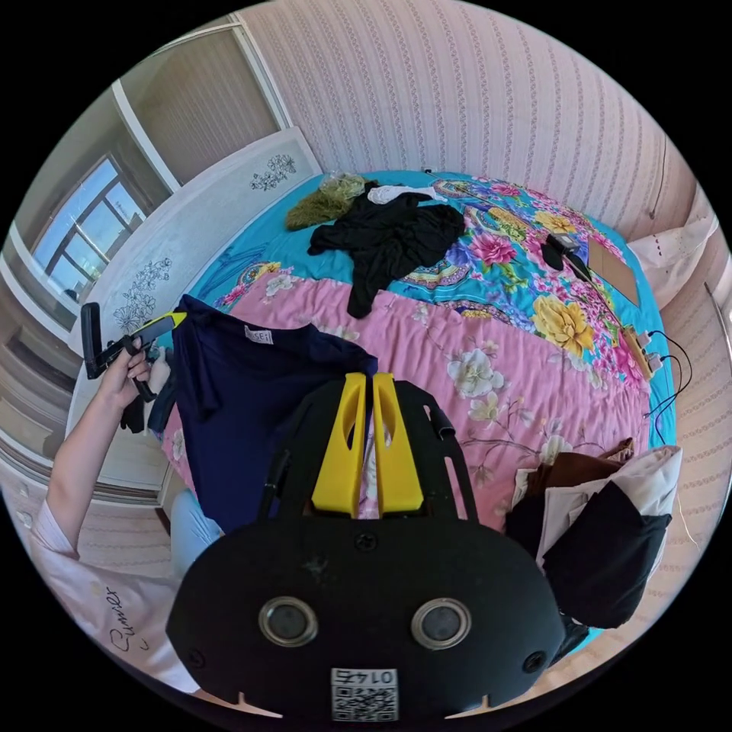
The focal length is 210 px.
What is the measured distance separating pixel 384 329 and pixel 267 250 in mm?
829

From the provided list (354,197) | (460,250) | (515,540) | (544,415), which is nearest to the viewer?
(515,540)

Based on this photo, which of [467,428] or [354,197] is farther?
[354,197]

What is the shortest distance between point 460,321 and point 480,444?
32.5cm

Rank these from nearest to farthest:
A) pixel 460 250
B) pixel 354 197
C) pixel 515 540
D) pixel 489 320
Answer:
pixel 515 540 → pixel 489 320 → pixel 460 250 → pixel 354 197

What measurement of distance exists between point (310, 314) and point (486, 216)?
86.2 centimetres

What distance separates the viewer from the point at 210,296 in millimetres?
910

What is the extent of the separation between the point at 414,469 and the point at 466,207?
1.13 metres

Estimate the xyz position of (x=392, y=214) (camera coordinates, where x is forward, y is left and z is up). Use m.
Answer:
(0.748, -0.123, 0.658)

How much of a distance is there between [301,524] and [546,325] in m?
0.72

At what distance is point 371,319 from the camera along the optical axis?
59.1 centimetres

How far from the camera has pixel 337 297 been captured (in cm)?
66.1

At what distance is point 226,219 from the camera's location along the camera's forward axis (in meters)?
0.94

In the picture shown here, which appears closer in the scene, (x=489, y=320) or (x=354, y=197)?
(x=489, y=320)

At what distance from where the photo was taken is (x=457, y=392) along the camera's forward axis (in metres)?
0.47

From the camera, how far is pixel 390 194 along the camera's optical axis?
2.756 ft

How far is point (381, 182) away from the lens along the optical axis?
0.95 metres

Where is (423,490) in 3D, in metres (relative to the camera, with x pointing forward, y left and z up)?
(0.061, -0.019, -0.038)

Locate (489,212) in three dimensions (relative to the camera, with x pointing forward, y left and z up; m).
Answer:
(0.705, -0.572, 0.724)

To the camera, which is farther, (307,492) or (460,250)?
(460,250)

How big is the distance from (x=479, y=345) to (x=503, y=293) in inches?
8.85

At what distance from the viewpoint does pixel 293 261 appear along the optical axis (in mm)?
813

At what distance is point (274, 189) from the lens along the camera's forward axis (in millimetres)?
1079
